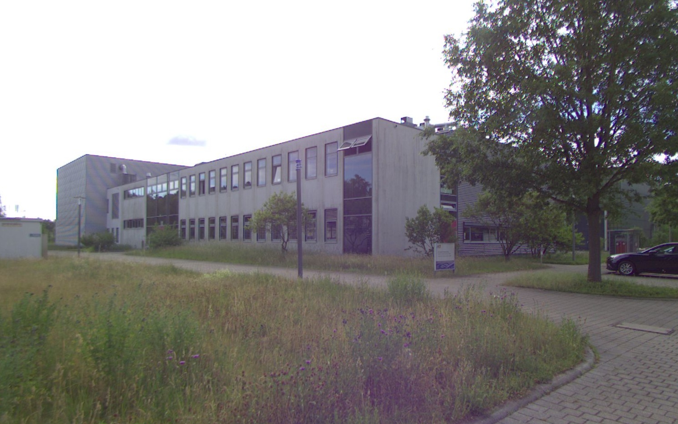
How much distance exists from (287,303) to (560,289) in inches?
339

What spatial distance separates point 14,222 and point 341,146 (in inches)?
811

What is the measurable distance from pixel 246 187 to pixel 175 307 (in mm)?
27895

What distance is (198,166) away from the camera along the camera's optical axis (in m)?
41.1

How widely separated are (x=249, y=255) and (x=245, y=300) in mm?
17613

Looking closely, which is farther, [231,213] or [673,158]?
[231,213]

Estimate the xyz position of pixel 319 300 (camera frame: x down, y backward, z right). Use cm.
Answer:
(167, -880, -38)

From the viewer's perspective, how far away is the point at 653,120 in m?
11.9

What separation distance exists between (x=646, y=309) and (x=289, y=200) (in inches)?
754

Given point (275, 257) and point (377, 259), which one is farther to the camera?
point (275, 257)

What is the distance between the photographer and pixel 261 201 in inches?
1321

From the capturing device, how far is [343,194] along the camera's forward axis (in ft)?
89.4

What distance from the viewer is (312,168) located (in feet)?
103

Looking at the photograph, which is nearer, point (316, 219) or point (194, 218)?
point (316, 219)

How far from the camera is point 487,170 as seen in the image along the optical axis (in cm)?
1338

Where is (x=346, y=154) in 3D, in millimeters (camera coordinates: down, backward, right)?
(-3273, -27173, 444)

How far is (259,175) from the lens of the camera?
39.2m

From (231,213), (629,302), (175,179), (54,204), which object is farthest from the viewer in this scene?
(54,204)

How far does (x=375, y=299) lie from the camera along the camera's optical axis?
346 inches

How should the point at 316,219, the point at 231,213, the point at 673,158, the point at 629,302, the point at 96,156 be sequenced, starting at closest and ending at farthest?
1. the point at 629,302
2. the point at 673,158
3. the point at 316,219
4. the point at 231,213
5. the point at 96,156

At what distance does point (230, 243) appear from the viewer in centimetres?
3051

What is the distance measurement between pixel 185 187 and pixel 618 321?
39.8m

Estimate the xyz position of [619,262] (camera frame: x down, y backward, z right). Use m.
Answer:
(2.11, -19.68, 12.07)
